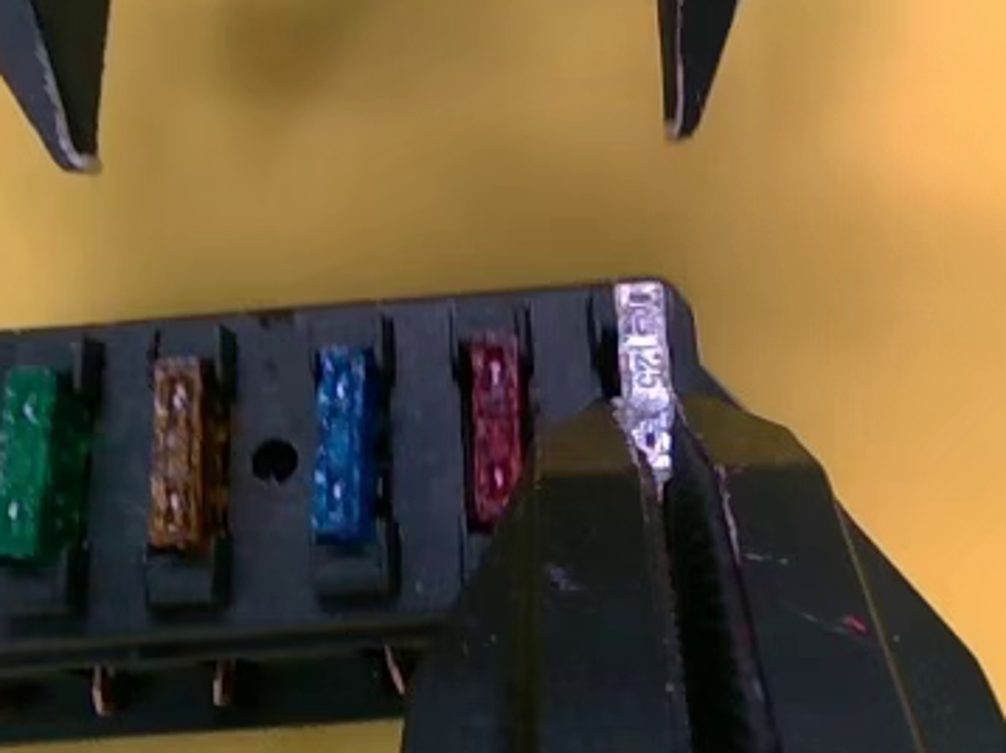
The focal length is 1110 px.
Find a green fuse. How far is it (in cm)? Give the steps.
Position in the image: (40, 462)
Endpoints: (28, 558), (53, 372)
Size in pixels = √((53 - 28)² + (558 - 372)²) = 188 px
Real size ≈ 1.9 cm
Distance from the camera = focal length × real size / size in pixels = 1110 × 1.9 / 188 = 11.2 cm
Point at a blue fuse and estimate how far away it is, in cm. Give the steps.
Position in the image: (347, 400)
Endpoints: (342, 543), (347, 350)
Size in pixels = √((347 - 342)² + (543 - 350)²) = 193 px
Real size ≈ 1.9 cm
Distance from the camera = focal length × real size / size in pixels = 1110 × 1.9 / 193 = 10.9 cm
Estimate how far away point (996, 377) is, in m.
0.141
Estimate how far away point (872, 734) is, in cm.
6.0
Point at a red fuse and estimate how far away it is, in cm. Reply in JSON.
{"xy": [498, 448], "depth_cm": 10.8}
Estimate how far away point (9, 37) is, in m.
0.121
